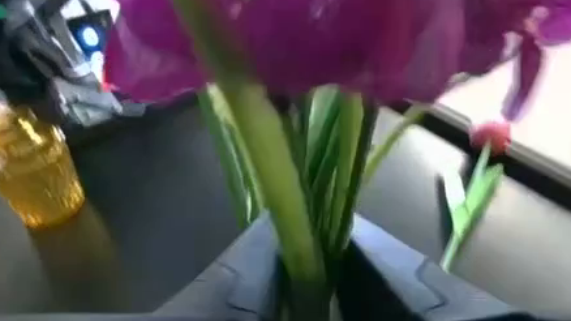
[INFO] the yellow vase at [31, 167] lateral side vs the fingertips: Left.
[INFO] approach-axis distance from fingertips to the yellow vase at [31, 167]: 25 centimeters.
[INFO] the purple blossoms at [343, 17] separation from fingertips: 6 centimeters.
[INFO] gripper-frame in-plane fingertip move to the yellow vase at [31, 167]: 23 centimeters to the left; 8 centimeters down.
